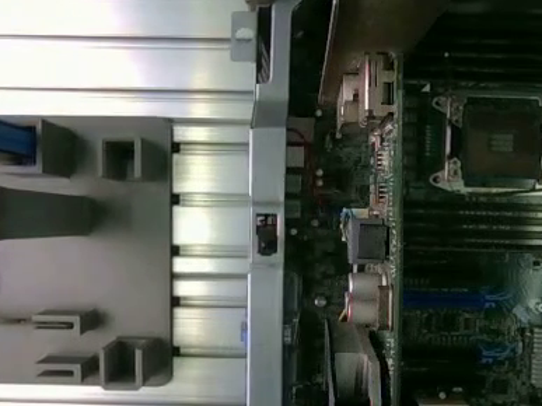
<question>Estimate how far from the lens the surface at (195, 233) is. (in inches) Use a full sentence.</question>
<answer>From the lens, the surface at (195, 233) is about 17.1 inches away.</answer>
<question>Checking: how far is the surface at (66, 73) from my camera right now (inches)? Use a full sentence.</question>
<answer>The camera depth at the surface at (66, 73) is 17.6 inches.</answer>
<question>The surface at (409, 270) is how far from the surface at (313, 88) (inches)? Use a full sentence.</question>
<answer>The vector from the surface at (313, 88) to the surface at (409, 270) has a length of 6.0 inches.</answer>
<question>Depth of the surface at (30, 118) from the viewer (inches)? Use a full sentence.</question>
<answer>From the lens, the surface at (30, 118) is about 17.5 inches away.</answer>
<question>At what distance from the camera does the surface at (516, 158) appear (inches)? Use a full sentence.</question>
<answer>The distance from the camera to the surface at (516, 158) is 15.5 inches.</answer>
